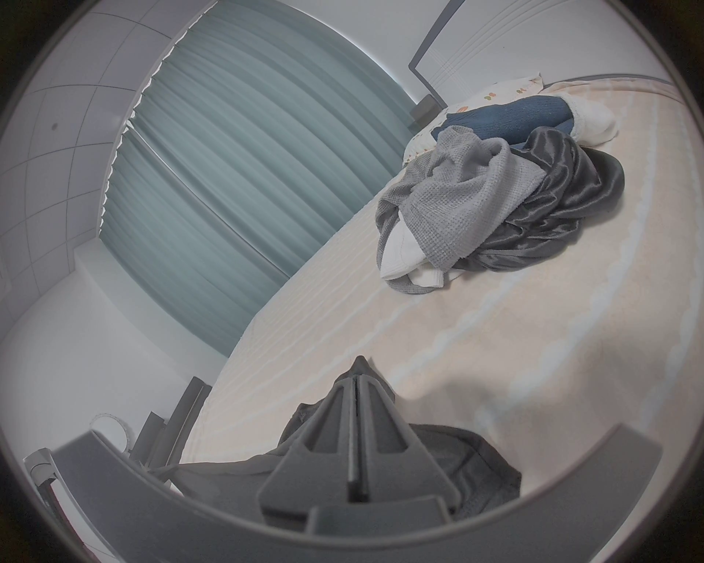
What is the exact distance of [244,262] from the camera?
1560mm

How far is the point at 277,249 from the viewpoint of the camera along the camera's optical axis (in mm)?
1521

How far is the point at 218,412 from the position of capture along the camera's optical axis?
52.7 centimetres

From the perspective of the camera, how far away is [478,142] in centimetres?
15.4

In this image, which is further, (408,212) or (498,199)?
(408,212)

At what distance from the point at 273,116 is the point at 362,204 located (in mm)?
945

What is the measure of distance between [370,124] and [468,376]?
61.31 inches

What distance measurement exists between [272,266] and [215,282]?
69.0cm

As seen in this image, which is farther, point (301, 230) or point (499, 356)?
point (301, 230)

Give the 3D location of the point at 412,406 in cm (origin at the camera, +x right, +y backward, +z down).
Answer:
(5.3, -14.1, 10.7)

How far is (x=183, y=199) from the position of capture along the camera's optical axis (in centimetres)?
124.7

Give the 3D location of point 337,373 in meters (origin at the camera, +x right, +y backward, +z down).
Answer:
(-0.018, -0.244, 0.124)

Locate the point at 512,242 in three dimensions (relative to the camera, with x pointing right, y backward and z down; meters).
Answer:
(0.149, -0.141, -0.036)

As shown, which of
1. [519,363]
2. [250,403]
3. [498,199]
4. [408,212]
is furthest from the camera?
[250,403]

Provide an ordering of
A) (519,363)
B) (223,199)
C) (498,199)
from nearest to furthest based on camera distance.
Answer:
(519,363), (498,199), (223,199)

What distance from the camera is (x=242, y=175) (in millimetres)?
1222

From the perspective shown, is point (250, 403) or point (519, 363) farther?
point (250, 403)

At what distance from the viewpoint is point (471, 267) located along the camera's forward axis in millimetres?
179

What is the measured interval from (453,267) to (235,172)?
5.417 feet

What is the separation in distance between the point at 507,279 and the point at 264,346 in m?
0.699

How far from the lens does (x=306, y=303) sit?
0.595m

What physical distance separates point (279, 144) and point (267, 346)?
1.348 m

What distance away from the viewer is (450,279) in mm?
204
